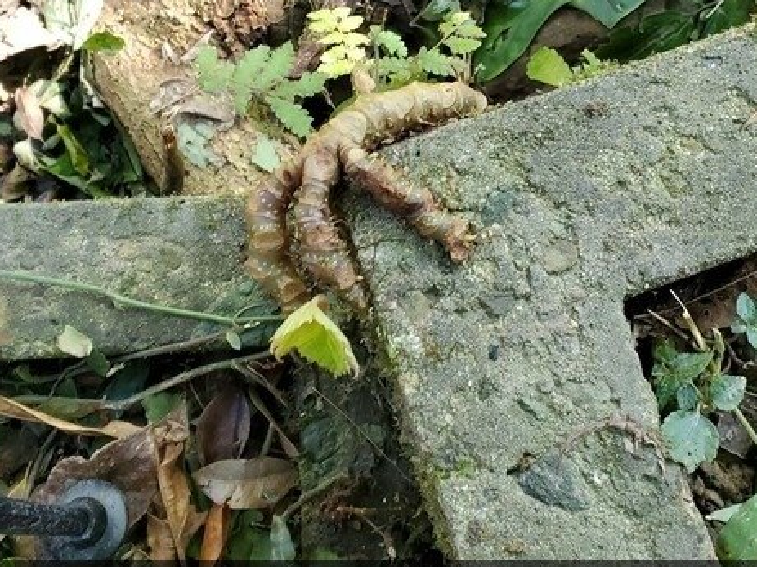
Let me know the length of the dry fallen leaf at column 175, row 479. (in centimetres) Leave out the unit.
10.3

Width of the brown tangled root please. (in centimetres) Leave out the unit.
13.4

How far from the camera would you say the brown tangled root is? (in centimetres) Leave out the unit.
87.0

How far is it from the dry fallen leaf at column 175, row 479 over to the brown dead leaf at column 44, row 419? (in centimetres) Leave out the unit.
10.4

